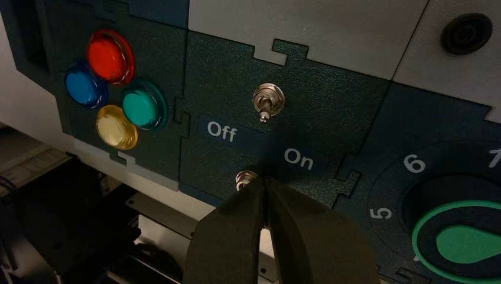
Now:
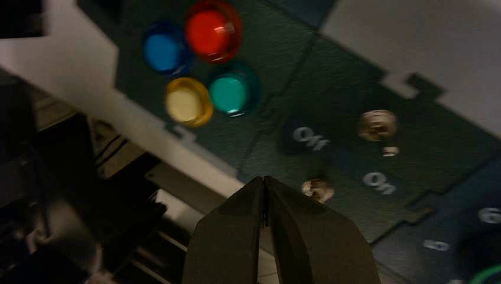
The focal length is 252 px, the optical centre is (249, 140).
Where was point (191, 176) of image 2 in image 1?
[151, 196]
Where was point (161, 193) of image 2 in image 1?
[140, 218]
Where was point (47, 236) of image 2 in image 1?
[14, 268]
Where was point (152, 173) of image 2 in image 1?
[132, 200]
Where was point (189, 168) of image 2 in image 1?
[147, 189]
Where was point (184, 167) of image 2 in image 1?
[142, 188]
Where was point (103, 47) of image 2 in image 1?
hidden
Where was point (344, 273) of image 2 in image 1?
on the gripper
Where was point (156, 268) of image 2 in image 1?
out of view
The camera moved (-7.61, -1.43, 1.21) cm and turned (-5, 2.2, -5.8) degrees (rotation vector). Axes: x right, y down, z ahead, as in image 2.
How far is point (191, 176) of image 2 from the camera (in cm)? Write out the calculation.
In image 1: (151, 196)
Lens distortion: small
Without the rotation = (151, 196) rotated by (5, -2.2, 5.8) degrees = (137, 163)
Shift in x = 137 - 191 = -54 px
Pixels from centre = 137 - 249 = -112 px
Depth = (focal length * move right - pixels from centre * move ahead) / shift = (252 * (-7.61) - (-112) * 1.21) / (-54) = (-1917.72 - (-135.52)) / (-54) = -1782.2 / (-54) = 33.0 cm
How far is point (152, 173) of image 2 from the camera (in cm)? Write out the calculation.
In image 1: (132, 200)
Lens distortion: small
Without the rotation = (132, 200) rotated by (5, -2.2, 5.8) degrees = (117, 166)
Shift in x = 117 - 152 = -35 px
Pixels from centre = 117 - 249 = -132 px
Depth = (focal length * move right - pixels from centre * move ahead) / shift = (252 * (-7.61) - (-132) * 1.21) / (-35) = (-1917.72 - (-159.72)) / (-35) = -1758 / (-35) = 50.2 cm
